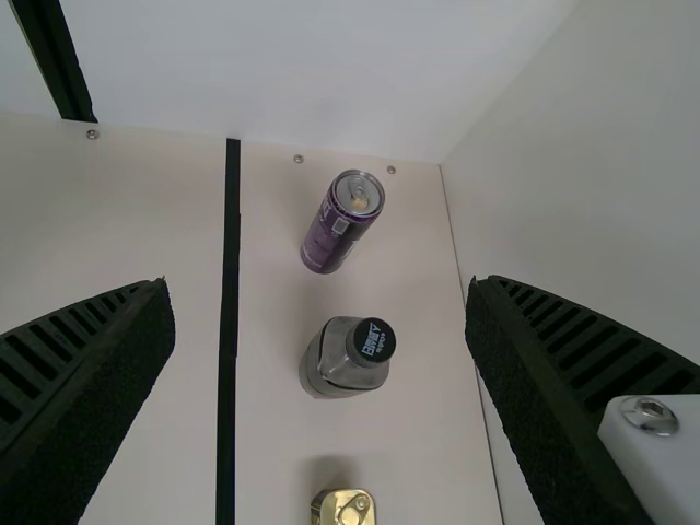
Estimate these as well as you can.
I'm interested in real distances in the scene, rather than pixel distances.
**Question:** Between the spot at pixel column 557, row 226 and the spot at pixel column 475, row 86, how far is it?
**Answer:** approx. 20.9cm

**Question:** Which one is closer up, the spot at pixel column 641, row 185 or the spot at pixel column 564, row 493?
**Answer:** the spot at pixel column 564, row 493

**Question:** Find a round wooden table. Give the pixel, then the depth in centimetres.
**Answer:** round wooden table not found

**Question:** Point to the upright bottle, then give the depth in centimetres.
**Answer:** column 347, row 359, 36.7cm

